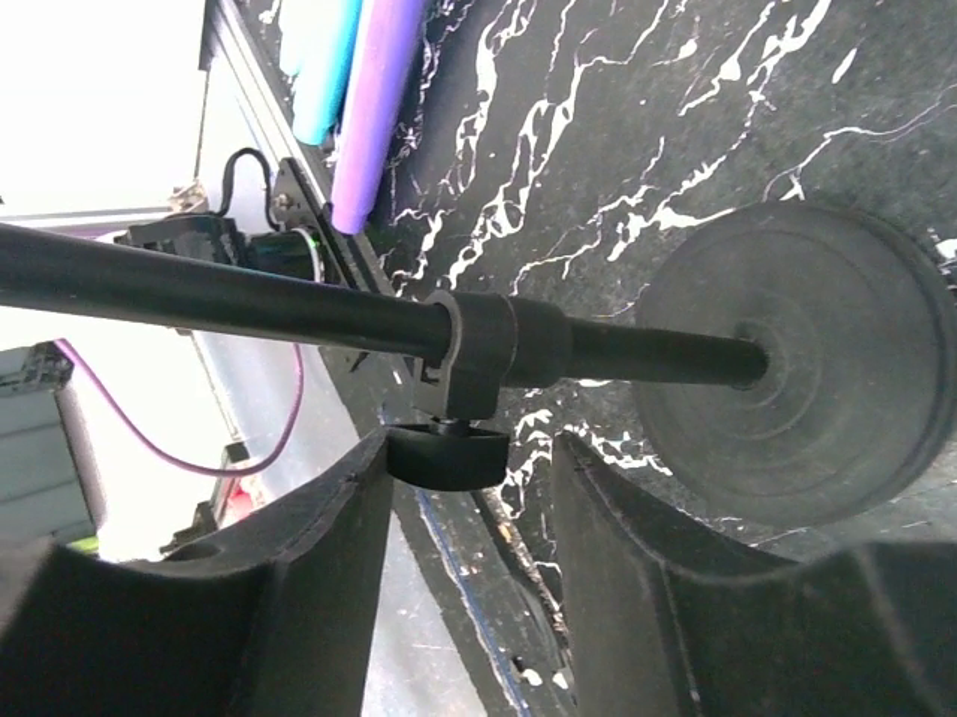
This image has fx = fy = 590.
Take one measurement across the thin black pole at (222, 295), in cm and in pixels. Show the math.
Real size ≈ 1.1 cm
Edges: (216, 330), (228, 266)
Apparent size = √((228 - 216)² + (330 - 266)²) = 65 px
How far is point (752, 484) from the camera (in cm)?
21.9
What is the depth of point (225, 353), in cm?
85.3
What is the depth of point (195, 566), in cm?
6.4
